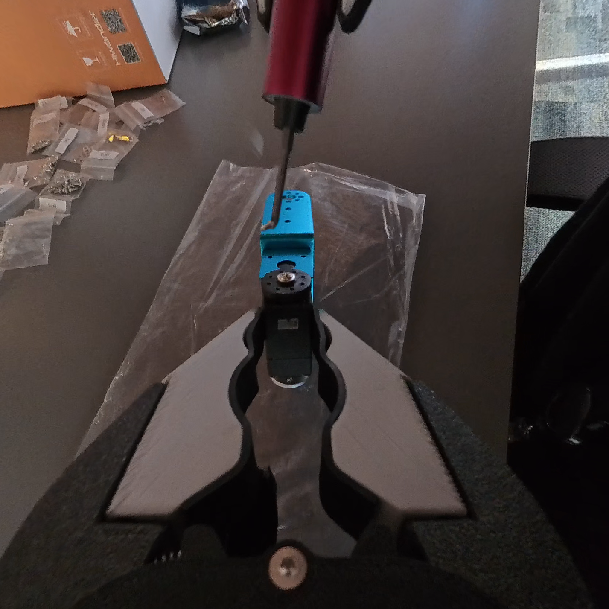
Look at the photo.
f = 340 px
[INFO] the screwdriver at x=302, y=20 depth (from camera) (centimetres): 10.9
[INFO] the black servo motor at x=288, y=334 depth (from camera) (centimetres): 13.2
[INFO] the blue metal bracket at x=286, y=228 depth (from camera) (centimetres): 14.1
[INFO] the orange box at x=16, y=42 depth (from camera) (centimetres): 35.0
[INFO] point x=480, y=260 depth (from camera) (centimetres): 23.7
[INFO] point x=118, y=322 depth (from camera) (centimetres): 23.9
